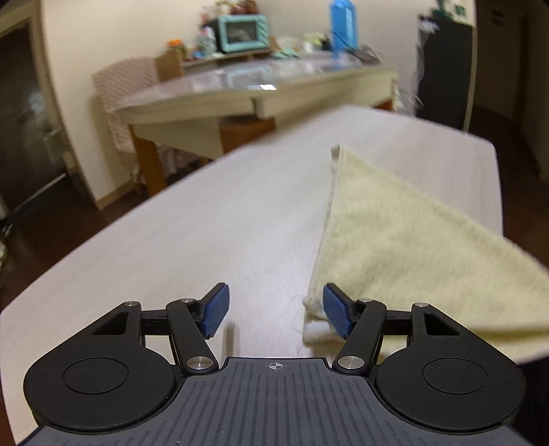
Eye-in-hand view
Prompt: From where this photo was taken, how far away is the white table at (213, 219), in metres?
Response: 0.268 metres.

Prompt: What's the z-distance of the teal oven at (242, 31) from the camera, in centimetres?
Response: 150.0 centimetres.

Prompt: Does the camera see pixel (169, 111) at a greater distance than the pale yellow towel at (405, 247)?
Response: Yes.

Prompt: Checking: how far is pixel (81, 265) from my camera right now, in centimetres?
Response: 22.7 centimetres.

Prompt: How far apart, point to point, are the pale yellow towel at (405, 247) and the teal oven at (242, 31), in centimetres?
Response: 198.9 centimetres.

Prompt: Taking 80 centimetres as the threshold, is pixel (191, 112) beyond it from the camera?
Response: No.

